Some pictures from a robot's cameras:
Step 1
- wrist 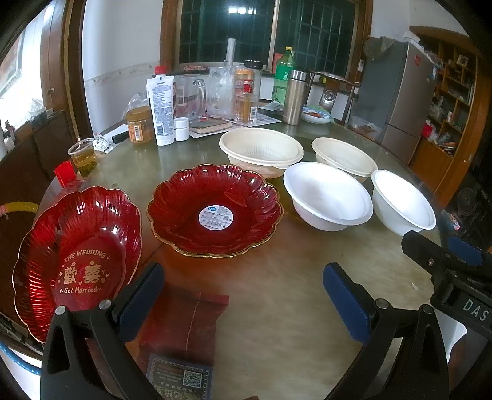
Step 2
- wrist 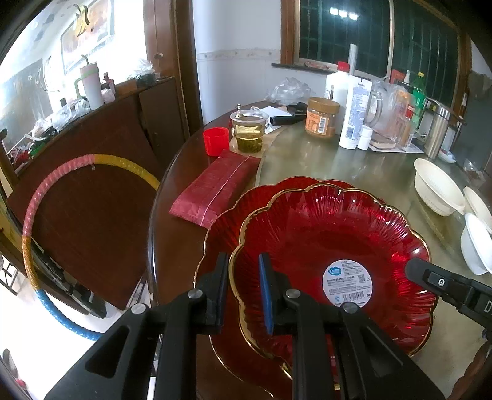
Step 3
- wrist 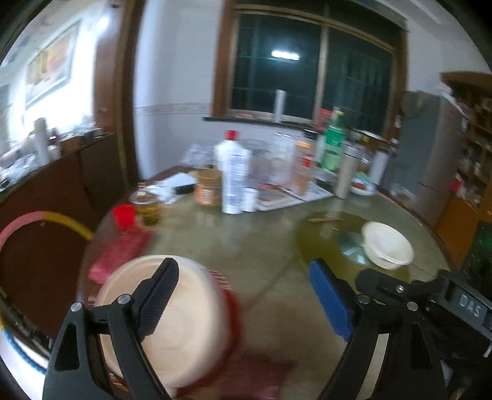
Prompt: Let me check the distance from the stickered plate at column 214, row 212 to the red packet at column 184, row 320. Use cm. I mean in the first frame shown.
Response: About 13.6 centimetres, straight-line.

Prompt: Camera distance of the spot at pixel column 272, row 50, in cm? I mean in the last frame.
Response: Roughly 128.9 centimetres.

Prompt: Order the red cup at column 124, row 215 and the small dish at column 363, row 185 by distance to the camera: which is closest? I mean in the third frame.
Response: Closer: the red cup

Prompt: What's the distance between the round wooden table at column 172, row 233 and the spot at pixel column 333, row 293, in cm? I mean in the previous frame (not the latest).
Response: Roughly 20.5 centimetres.

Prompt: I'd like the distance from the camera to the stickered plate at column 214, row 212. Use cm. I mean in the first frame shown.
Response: Around 24.0 centimetres.

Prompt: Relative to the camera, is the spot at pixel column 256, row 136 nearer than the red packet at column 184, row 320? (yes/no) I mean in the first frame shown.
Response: No

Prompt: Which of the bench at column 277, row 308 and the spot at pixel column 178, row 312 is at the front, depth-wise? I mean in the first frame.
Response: That would be the spot at pixel column 178, row 312.

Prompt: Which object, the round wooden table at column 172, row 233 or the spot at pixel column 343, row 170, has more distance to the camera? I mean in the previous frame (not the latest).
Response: It's the spot at pixel column 343, row 170.

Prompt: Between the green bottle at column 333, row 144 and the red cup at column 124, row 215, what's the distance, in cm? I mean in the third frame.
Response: About 92.9 centimetres, straight-line.

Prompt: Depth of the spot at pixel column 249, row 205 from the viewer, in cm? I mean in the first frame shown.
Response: About 25.3 centimetres.

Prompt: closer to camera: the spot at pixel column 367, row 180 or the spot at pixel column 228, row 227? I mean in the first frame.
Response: Should be the spot at pixel column 228, row 227.

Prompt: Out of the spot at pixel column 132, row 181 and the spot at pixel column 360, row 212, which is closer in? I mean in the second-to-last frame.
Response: Should be the spot at pixel column 360, row 212.

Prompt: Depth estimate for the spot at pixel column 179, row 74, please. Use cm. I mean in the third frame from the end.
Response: Its depth is about 118.7 centimetres.

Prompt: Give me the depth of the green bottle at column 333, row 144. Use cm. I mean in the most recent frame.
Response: 84.0 centimetres, roughly.

